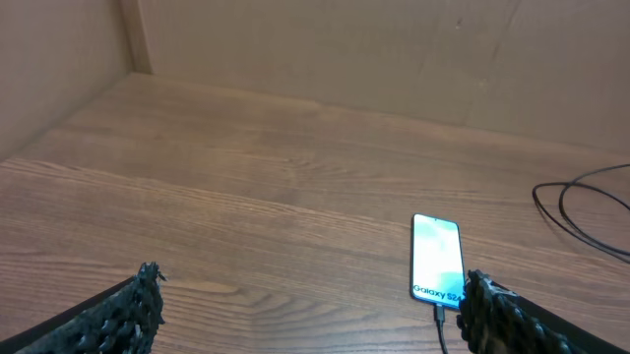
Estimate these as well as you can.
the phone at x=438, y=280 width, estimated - 8.0 cm
